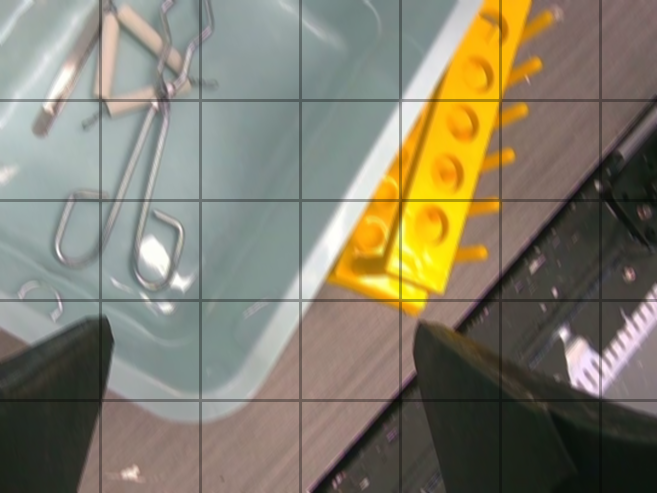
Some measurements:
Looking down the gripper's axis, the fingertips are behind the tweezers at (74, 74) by 22.0 cm.
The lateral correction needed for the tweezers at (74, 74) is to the left.
